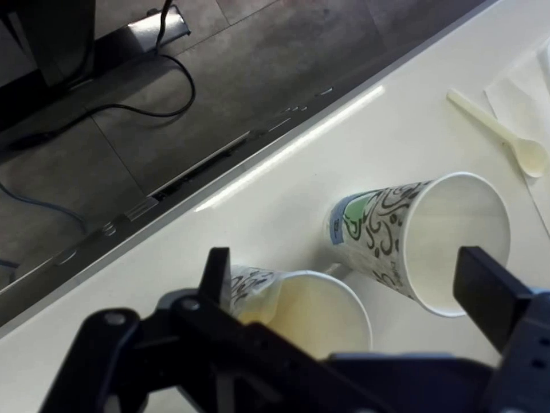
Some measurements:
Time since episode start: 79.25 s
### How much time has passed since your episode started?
79.25 s have passed since the episode started.

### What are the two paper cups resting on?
a white tabletop

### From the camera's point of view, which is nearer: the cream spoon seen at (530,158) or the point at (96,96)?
cream spoon seen at (530,158)

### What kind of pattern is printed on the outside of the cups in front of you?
dark swirls and curls

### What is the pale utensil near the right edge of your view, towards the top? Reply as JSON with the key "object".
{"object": "spoon"}

